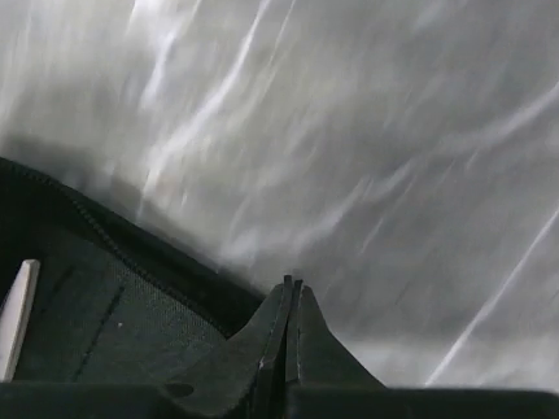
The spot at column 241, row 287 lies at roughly 150 mm from the camera.
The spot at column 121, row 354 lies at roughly 155 mm from the camera.
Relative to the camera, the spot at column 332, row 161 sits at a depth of 135 mm.
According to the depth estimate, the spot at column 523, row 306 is 154 mm from the camera.
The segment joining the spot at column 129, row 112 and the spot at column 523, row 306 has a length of 128 mm.
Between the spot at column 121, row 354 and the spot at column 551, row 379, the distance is 142 mm.
